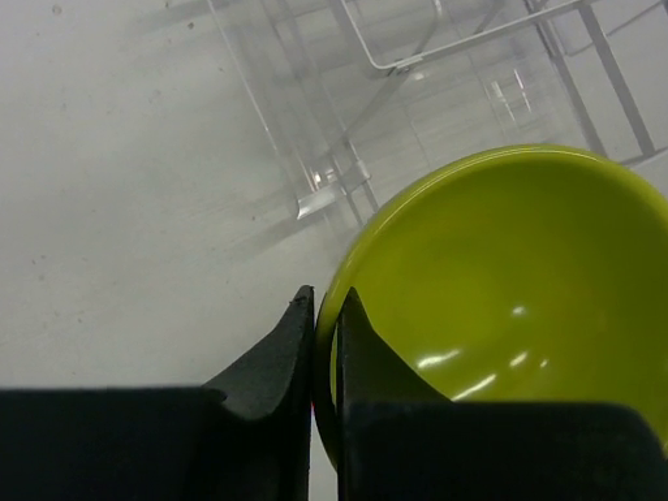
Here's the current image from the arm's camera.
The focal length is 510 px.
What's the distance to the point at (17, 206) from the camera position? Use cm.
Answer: ~41.1 cm
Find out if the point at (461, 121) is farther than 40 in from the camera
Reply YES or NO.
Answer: NO
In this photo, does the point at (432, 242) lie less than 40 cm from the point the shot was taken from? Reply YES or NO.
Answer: YES
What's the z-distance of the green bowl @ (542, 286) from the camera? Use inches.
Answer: ~6.8 in
